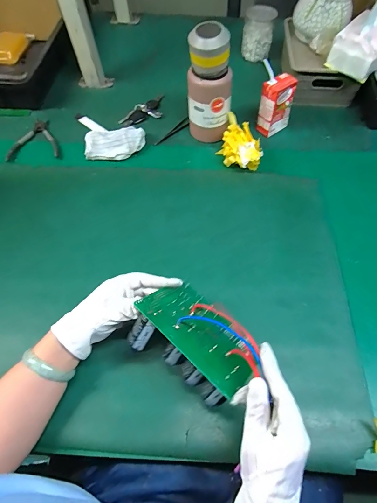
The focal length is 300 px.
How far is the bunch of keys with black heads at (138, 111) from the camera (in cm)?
73.4
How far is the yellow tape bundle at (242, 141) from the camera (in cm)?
63.7
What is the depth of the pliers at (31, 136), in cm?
67.5
